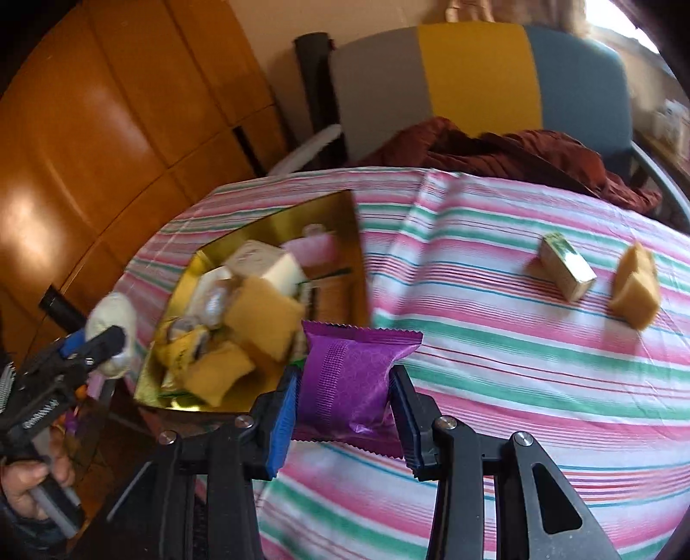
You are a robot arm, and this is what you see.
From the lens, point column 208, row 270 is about 40.7 cm away.
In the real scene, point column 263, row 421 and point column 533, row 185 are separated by 46.0 cm, point to point.
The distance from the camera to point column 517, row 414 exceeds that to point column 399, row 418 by 6.4 cm.
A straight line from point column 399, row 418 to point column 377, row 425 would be 1.6 cm long.
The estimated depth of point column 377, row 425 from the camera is 10.2 cm.
